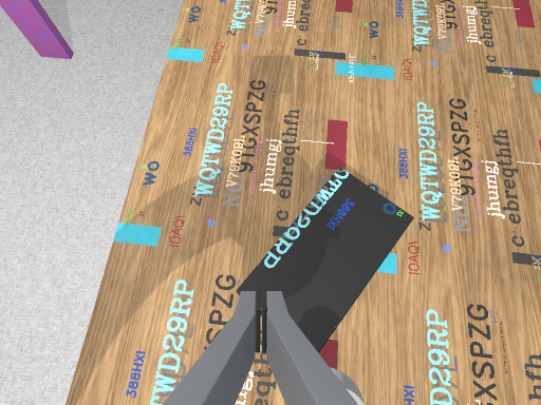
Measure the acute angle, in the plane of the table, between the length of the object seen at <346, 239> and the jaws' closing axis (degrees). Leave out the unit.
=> 51
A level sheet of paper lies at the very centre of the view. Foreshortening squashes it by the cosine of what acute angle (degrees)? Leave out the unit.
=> 22
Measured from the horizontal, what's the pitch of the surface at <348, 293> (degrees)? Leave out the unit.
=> 0
